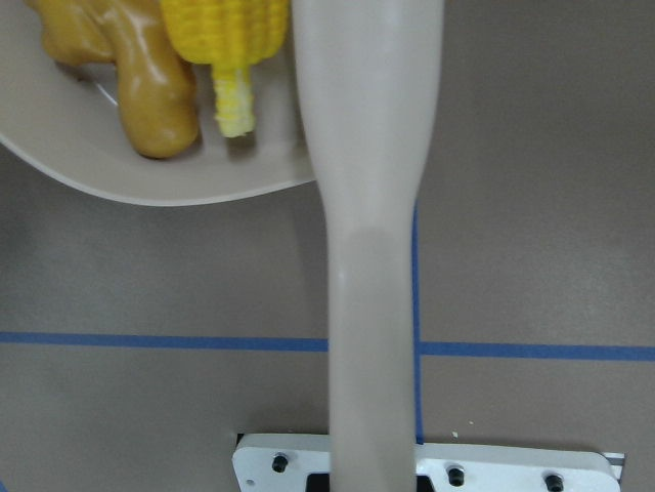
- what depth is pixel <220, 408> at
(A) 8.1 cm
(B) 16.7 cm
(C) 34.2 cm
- C
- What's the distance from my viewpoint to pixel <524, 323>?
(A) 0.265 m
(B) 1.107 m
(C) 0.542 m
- A
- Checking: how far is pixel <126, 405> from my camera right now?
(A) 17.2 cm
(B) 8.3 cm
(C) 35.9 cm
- C
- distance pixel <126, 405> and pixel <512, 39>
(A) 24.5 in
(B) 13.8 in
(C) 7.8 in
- B
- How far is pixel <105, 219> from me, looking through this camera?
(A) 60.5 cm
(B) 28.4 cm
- B
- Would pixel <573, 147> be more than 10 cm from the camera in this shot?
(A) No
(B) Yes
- B
